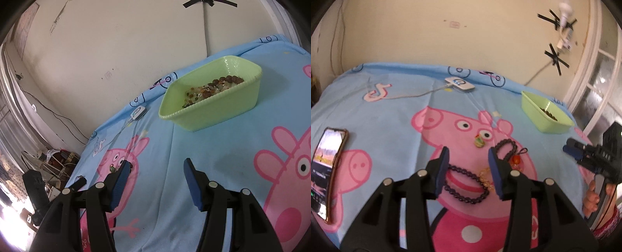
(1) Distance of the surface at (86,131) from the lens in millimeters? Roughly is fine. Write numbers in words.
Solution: Seven hundred sixty-eight millimetres
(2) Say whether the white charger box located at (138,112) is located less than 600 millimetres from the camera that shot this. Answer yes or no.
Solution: Yes
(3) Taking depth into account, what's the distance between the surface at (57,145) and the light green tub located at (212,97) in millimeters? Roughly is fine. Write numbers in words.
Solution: One thousand one hundred thirty-five millimetres
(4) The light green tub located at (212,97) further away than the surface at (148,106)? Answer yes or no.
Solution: No
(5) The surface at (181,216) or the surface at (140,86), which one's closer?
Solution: The surface at (181,216)
